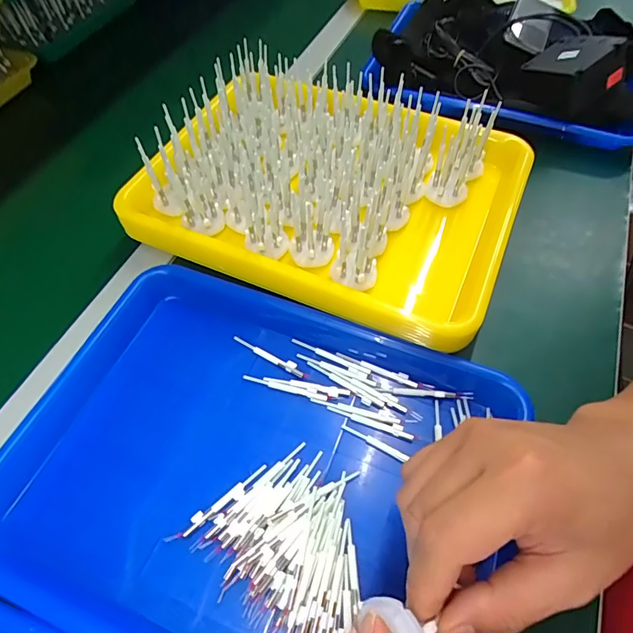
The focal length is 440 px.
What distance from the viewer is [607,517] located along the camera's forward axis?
190 millimetres

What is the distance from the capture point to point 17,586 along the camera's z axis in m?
0.260

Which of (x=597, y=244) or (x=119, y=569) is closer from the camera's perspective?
(x=119, y=569)

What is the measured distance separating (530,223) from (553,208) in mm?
35

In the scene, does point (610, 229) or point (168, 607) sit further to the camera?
point (610, 229)

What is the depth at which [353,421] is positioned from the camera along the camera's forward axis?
0.333m

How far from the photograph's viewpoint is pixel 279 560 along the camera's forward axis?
0.270m

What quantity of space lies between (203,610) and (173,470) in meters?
0.089

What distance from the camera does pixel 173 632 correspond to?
0.263 m

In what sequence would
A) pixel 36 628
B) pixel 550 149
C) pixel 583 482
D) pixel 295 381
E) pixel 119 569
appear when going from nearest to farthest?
pixel 583 482 → pixel 36 628 → pixel 119 569 → pixel 295 381 → pixel 550 149

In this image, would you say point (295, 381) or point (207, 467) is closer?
point (207, 467)

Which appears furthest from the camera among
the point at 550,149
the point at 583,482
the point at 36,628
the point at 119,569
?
the point at 550,149

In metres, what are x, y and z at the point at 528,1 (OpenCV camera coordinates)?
(0.236, -0.351, 0.492)

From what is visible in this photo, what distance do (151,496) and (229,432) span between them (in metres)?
0.067

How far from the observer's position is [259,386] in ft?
1.145

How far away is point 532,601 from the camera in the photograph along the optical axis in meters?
0.196

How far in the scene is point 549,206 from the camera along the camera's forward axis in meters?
0.465

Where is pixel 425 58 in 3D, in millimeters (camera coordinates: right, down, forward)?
(134, -318, 544)

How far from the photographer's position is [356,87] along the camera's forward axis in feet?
1.370

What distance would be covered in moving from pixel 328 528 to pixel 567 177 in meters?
0.436

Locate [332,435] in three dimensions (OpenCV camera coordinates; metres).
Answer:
(0.012, 0.088, 0.327)

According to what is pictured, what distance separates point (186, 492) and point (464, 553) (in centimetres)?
19.7

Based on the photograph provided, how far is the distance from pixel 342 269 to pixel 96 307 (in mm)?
240
